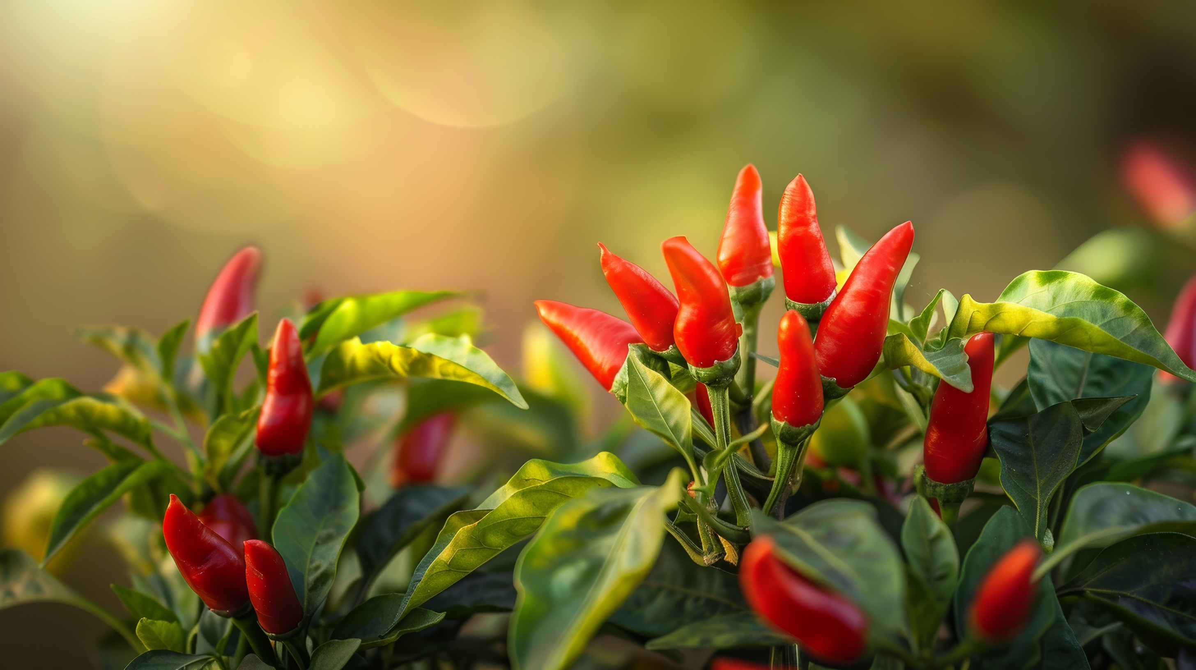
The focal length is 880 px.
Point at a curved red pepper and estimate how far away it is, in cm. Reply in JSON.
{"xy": [861, 311], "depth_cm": 19.7}
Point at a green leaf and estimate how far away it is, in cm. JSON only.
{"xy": [507, 518], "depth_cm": 19.7}
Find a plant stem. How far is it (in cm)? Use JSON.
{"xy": [724, 441], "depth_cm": 21.0}
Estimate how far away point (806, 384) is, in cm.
19.3
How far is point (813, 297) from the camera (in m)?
0.217
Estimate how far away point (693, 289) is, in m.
0.194
